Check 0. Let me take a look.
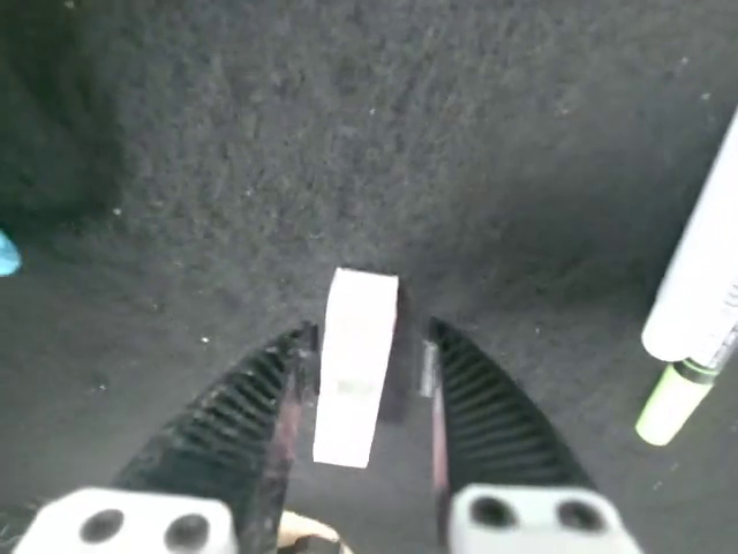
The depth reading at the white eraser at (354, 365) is 12.2 cm.
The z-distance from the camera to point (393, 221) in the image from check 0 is 12.0 cm.
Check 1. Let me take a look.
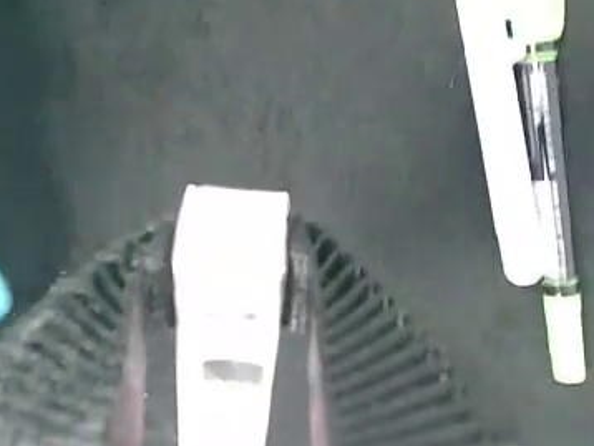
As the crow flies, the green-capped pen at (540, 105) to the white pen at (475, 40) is 2.6 cm.
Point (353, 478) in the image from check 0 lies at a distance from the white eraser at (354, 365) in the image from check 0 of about 7.4 cm.
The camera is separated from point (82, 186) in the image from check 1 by 22.2 cm.
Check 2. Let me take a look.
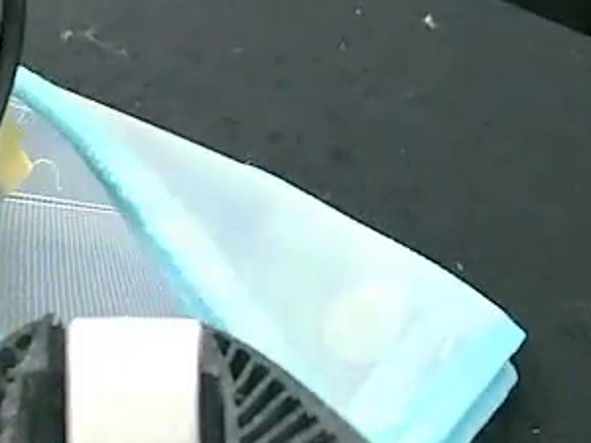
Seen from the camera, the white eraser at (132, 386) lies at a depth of 12.4 cm.
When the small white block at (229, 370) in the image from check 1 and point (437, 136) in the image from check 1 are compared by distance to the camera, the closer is the small white block at (229, 370) in the image from check 1.
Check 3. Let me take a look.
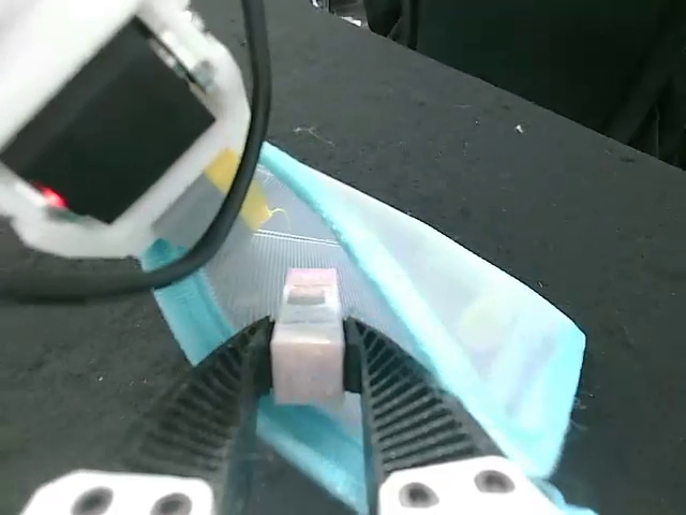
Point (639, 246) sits 30.8 cm from the camera.
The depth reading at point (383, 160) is 35.1 cm.
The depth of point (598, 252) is 30.3 cm.
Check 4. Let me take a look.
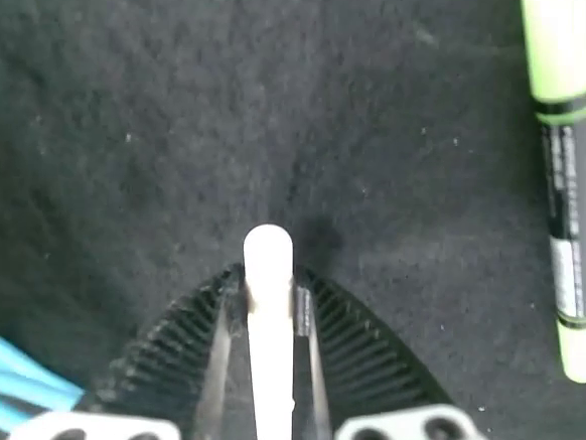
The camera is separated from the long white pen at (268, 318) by 12.4 cm.
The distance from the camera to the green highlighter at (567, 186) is 10.8 cm.
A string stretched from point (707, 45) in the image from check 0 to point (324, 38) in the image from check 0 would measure 6.9 cm.
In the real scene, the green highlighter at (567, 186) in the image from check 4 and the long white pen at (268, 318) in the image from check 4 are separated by 8.1 cm, point to point.
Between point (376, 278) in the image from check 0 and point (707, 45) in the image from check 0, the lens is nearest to point (707, 45) in the image from check 0.
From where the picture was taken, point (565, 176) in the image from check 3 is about 34.9 cm away.
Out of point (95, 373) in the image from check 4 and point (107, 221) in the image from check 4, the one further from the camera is point (95, 373) in the image from check 4.
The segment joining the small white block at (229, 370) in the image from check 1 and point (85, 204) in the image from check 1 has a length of 10.6 cm.
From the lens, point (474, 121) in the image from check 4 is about 11.1 cm away.
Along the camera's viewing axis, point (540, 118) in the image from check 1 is 21.3 cm out.
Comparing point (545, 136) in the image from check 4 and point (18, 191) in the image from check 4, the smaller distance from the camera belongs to point (545, 136) in the image from check 4.
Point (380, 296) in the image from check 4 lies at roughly 14.2 cm from the camera.
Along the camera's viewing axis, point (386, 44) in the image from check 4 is 10.3 cm out.
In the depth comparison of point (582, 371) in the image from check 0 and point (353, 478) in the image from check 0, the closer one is point (582, 371) in the image from check 0.
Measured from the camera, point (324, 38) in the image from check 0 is 9.9 cm away.
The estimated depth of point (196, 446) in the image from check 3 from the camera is 8.3 cm.
